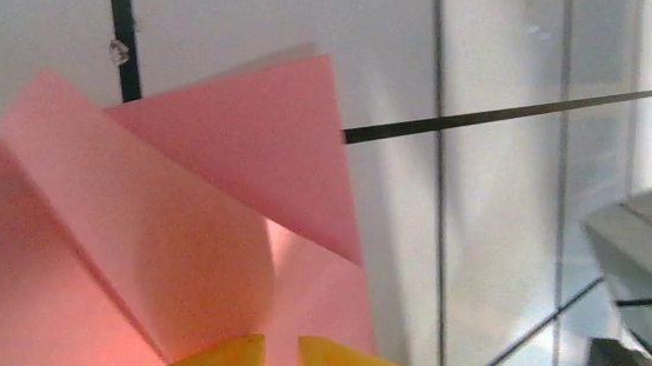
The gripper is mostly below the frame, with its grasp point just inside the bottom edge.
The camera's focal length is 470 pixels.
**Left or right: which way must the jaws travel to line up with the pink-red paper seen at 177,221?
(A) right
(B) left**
(B) left

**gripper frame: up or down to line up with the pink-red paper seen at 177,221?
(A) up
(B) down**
(A) up

